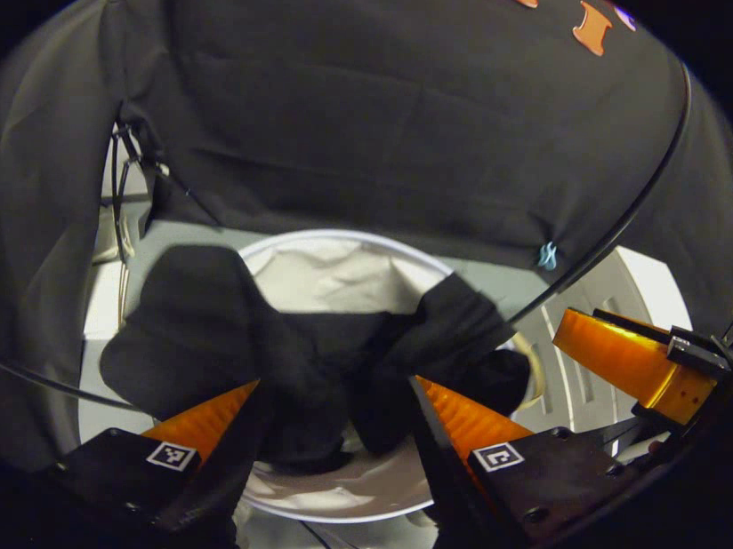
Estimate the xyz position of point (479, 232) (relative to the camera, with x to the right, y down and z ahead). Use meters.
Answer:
(0.416, -0.171, 0.979)

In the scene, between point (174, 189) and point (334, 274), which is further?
point (174, 189)

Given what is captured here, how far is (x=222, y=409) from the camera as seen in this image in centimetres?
10.0

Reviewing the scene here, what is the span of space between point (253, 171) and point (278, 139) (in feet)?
0.458

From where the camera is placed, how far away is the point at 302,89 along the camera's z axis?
50.9cm

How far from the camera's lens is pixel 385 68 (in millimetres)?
469

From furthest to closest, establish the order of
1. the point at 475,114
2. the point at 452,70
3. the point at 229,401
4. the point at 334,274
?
the point at 475,114 → the point at 452,70 → the point at 334,274 → the point at 229,401

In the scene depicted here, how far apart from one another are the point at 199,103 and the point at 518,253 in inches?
49.40

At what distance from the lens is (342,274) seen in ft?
1.291

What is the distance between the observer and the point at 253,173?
72.5 centimetres

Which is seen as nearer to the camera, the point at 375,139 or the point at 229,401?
the point at 229,401

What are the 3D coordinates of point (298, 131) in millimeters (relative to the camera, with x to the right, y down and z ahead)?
(-164, -410, 617)

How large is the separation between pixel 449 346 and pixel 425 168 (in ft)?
2.023

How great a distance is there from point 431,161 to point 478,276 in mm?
556

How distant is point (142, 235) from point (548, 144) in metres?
1.269

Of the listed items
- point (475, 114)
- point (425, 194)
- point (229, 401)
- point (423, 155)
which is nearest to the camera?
point (229, 401)

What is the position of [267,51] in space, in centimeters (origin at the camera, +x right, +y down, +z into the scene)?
(-19.6, -53.8, 39.8)

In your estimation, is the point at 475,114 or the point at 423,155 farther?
the point at 423,155

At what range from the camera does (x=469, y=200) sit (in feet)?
2.756

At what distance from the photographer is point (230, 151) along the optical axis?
0.642 m

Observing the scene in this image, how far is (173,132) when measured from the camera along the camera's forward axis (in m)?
0.539

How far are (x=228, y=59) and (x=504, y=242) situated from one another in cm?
112.6

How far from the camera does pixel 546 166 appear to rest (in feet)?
2.273
